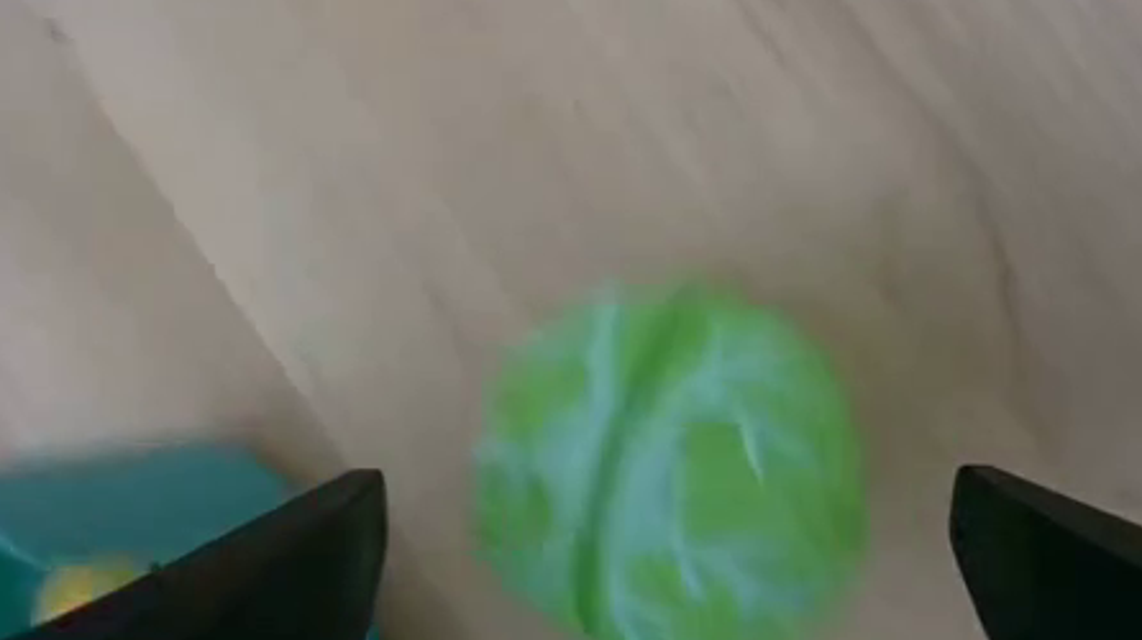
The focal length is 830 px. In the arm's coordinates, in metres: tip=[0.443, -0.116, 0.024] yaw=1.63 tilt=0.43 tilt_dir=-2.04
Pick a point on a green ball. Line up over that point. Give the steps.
Green ball: at (672, 526)
Going straight down, the gripper lands at: (667, 500)
Offset right in the picture: about 0.004 m
Offset up in the picture: about 0.002 m
Picture right, in the arm's axes = (cos(yaw), sin(yaw)) = (cos(1.63), sin(1.63)) = (-0.059, 0.998)
Picture up, in the arm's axes = (-sin(yaw), cos(yaw)) = (-0.998, -0.059)
Move = offset right * picture right + offset up * picture up = 0.004 * (-0.059, 0.998) + 0.002 * (-0.998, -0.059) = (-0.002, 0.004) m
Target = tip + move = (0.443, -0.116) + (-0.002, 0.004) = (0.441, -0.112) m
Length of the move = sqrt((-0.002)^2 + 0.004^2) = 0.004 m
Lined up before moving (within 0.02 m)? 0.004 < 0.02, so yes
